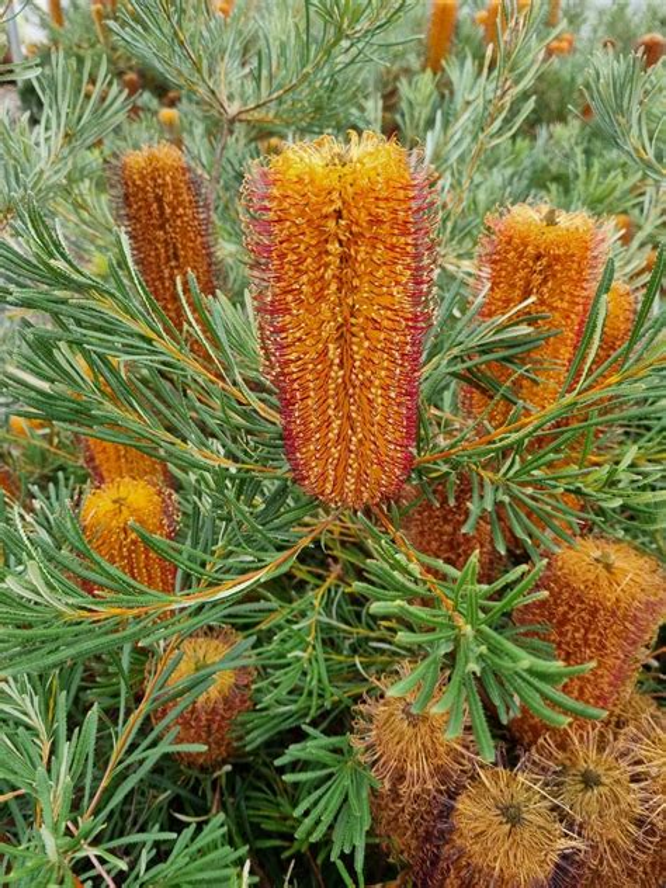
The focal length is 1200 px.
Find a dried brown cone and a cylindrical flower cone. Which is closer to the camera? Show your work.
Dried brown cone: at (408, 766), depth ≈ 55.4 cm
Cylindrical flower cone: at (343, 305), depth ≈ 49.8 cm
Compare the depths: 49.8 < 55.4
Closer: cylindrical flower cone
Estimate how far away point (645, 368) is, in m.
0.525
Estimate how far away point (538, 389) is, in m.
0.593
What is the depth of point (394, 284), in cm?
50.0
